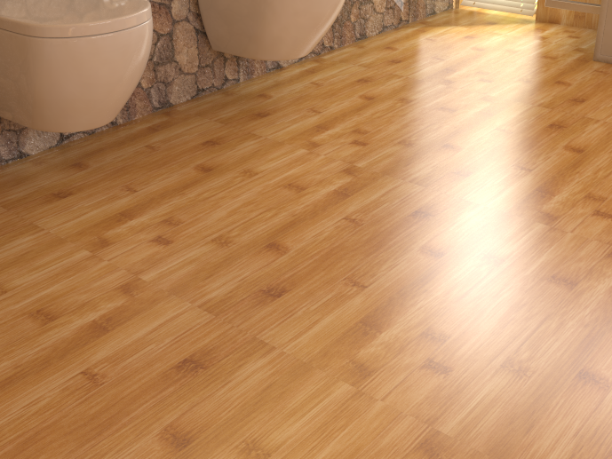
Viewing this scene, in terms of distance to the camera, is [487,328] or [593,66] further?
[593,66]

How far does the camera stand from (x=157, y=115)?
9.40 feet

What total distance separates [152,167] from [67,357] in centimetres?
95

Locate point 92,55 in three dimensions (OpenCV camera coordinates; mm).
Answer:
(-540, -442, 2024)

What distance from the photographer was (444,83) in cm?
311

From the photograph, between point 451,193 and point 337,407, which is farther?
point 451,193

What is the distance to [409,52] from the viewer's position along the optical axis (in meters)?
3.51

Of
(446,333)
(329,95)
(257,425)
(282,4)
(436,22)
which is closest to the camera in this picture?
(257,425)

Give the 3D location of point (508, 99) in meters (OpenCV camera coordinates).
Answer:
(0.76, -0.49, 2.93)

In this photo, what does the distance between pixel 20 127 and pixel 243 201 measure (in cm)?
78

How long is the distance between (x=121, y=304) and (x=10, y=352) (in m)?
0.25

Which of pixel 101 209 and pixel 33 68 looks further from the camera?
pixel 101 209

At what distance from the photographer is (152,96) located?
283 centimetres

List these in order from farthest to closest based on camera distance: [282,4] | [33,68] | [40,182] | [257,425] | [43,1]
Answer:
[282,4] > [40,182] > [43,1] > [33,68] > [257,425]

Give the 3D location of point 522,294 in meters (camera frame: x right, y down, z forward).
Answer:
(0.49, 0.15, 1.77)

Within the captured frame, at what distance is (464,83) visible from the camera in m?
3.11

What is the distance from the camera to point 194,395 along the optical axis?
1.50m

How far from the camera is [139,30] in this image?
2.09 metres

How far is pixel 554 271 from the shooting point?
1.86 meters

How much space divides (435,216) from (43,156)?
4.21 ft

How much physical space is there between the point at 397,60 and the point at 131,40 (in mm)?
1600

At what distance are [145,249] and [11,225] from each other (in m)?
0.41

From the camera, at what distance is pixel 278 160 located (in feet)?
8.15
